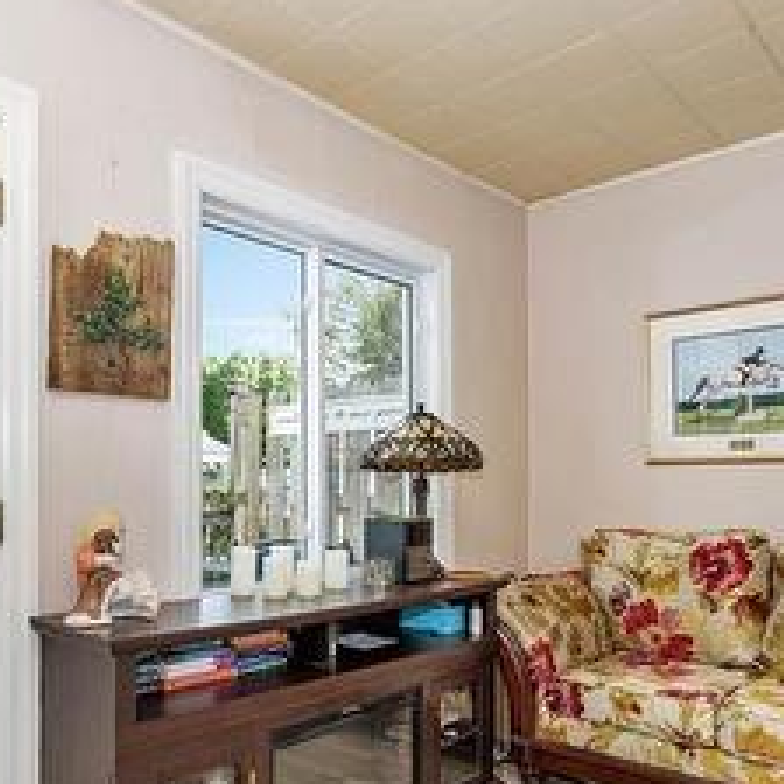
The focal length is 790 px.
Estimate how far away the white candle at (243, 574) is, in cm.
249.6
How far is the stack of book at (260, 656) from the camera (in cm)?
235.0
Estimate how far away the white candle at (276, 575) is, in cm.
247.5
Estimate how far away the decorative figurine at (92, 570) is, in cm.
199.3
